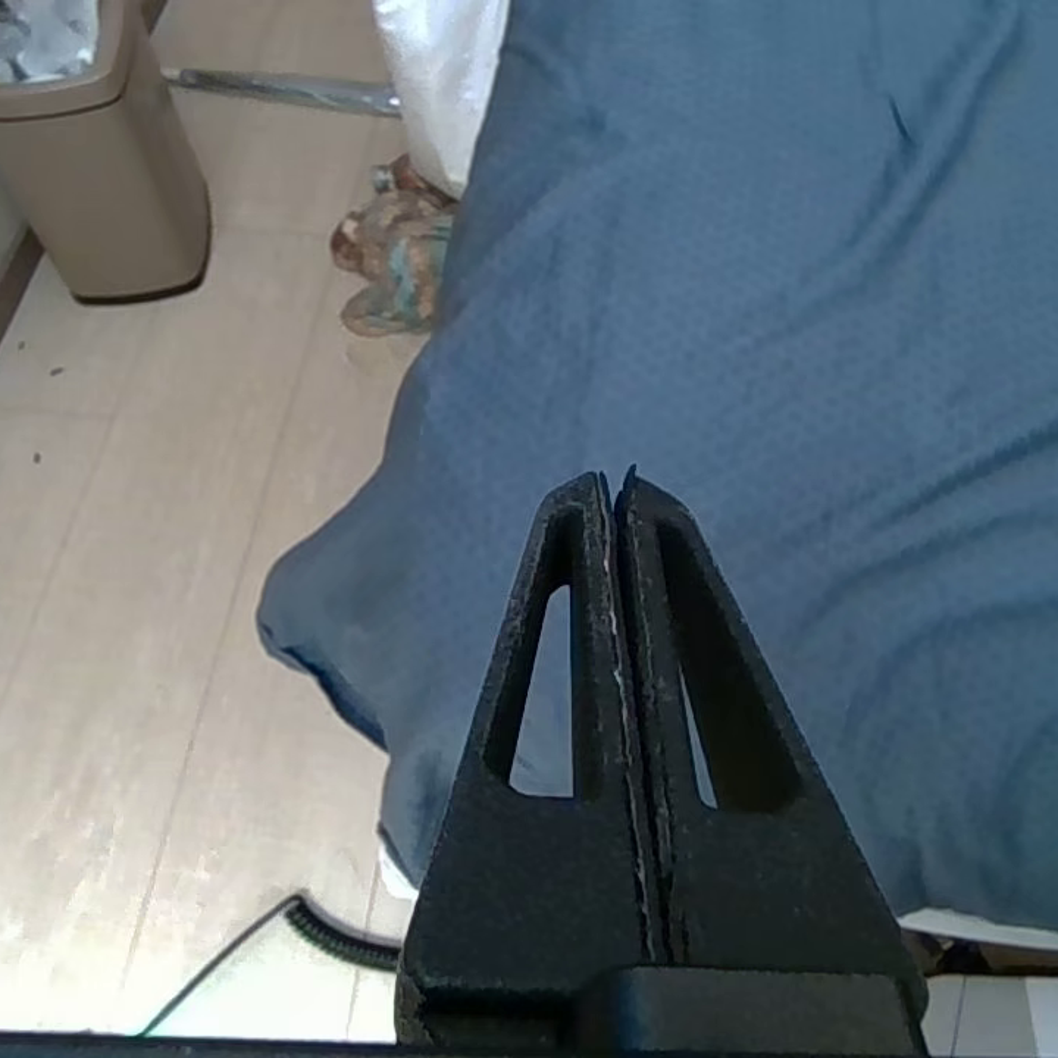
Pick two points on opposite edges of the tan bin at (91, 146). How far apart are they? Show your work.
True size ≈ 22.0 cm
Opposite edges: (4, 178), (177, 116)
Apparent size = √((177 − 4)² + (178 − 116)²) = 184 px
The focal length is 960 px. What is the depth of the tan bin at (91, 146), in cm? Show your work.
Distance = focal length × true size / apparent size = 960 × 22.0 / 184 = 114.8 cm
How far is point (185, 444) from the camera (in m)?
1.258
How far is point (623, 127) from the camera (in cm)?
46.0
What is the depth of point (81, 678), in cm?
112.8
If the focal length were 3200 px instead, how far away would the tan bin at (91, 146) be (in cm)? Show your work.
Distance = focal length × true size / apparent size = 3200 × 22.0 / 184 = 382.6 cm
